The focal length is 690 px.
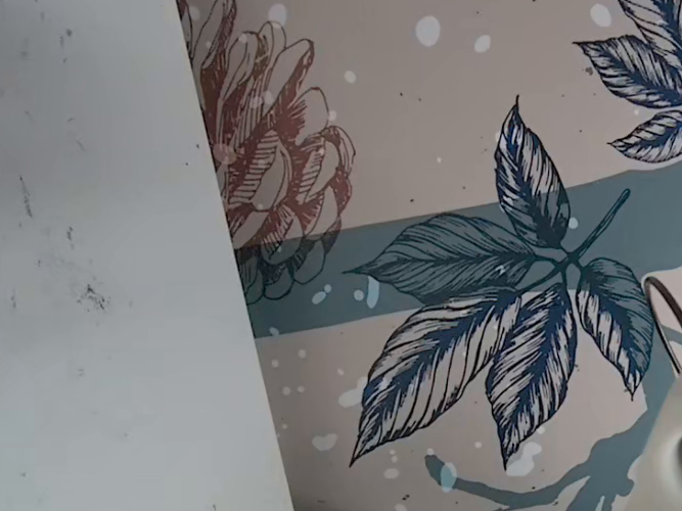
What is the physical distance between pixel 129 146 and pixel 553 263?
36.2 cm

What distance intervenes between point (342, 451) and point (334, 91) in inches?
13.31

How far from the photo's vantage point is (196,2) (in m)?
0.737

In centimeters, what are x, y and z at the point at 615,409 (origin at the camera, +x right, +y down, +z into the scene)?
(26.9, 14.1, 63.0)

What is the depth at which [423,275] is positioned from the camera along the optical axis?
68.5 centimetres

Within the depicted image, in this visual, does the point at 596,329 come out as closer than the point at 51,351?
No

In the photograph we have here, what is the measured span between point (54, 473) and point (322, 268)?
0.342 metres

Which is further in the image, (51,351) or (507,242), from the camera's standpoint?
(507,242)

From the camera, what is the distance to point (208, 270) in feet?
2.034

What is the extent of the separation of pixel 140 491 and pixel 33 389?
0.102 metres

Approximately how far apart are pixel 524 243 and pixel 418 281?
11.0 centimetres

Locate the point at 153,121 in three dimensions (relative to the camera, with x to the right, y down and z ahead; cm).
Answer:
(-13.1, -9.0, 59.1)

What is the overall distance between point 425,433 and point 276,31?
390 millimetres

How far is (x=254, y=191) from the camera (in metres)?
0.736

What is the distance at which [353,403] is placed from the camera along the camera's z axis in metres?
0.723

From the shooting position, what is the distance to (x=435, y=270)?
68.0 centimetres

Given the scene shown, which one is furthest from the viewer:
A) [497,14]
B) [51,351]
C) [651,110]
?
[497,14]

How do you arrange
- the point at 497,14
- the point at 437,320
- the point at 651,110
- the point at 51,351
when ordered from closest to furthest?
the point at 51,351 < the point at 651,110 < the point at 497,14 < the point at 437,320

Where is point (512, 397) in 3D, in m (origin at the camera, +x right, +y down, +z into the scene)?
(0.172, 0.133, 0.664)

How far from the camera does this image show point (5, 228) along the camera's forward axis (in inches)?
17.28

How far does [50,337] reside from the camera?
44.8 centimetres

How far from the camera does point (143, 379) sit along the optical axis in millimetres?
514
